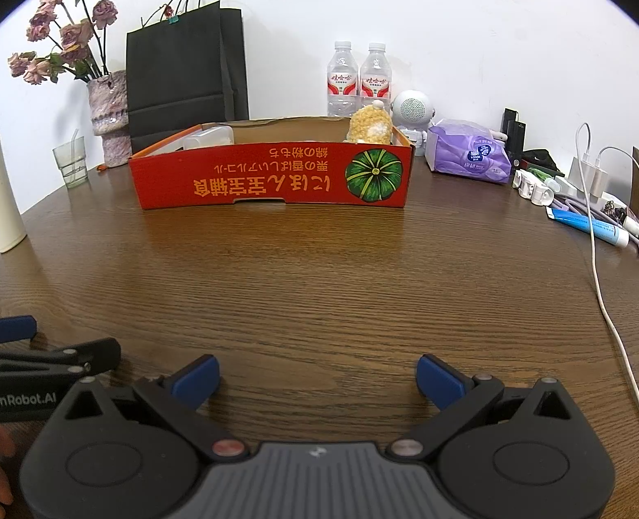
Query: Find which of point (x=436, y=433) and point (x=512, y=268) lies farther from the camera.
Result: point (x=512, y=268)
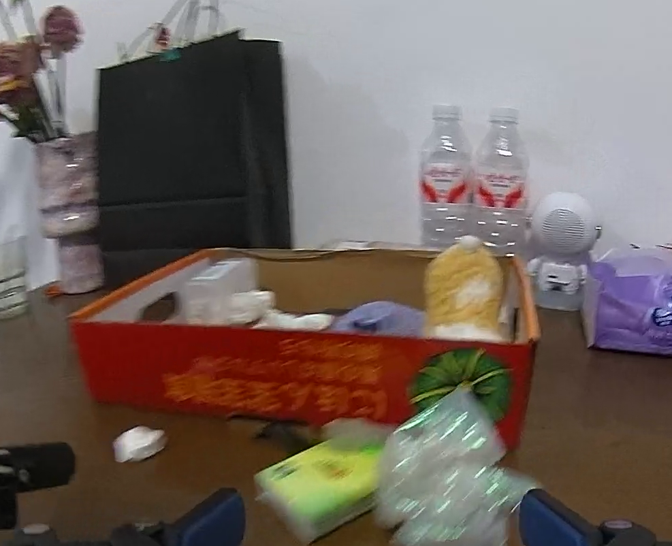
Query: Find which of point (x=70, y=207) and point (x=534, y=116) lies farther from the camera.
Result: point (x=70, y=207)
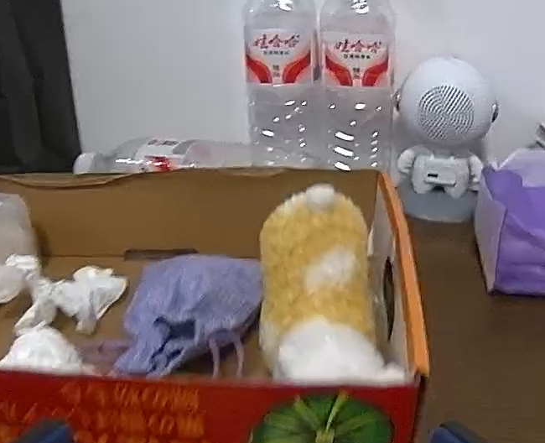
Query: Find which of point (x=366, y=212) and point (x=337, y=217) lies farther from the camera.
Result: point (x=366, y=212)
